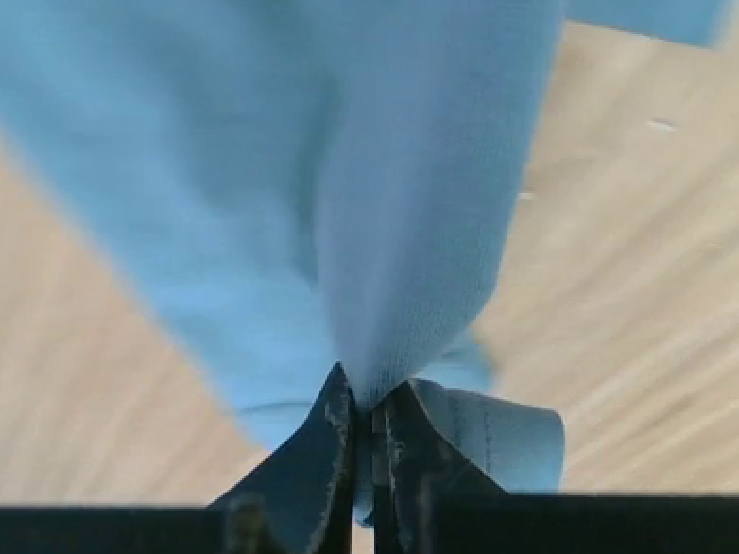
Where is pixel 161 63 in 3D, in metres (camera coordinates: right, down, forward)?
(-0.066, -0.068, 0.239)

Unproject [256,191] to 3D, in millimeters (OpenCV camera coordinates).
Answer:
(-39, -29, 259)

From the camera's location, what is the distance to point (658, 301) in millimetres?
242

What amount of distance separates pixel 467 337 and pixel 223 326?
0.10 metres

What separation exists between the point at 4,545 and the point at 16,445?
420 millimetres

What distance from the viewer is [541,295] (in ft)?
0.83

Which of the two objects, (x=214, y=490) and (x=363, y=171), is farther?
(x=214, y=490)

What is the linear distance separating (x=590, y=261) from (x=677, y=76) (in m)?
0.07

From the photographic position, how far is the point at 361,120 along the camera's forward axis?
22.7 centimetres

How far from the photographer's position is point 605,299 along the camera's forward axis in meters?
0.25

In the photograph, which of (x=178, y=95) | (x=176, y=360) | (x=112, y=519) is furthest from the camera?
(x=176, y=360)

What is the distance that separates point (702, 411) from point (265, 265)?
16.8 centimetres

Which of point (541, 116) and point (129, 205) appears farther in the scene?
point (129, 205)

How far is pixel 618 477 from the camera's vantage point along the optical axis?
0.973 feet

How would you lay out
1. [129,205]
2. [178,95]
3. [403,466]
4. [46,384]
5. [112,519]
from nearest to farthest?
[112,519]
[403,466]
[178,95]
[129,205]
[46,384]

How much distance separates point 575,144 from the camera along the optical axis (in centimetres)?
21.7

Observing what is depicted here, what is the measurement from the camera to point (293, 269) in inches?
10.81

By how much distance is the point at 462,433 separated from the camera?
14.4 cm

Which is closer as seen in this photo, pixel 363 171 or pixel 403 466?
pixel 403 466

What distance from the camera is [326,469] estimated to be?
0.297 ft

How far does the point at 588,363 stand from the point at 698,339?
38 millimetres

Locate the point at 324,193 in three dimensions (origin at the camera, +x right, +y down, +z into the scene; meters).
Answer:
(-0.015, -0.028, 0.250)

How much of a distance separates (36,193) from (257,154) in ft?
0.32
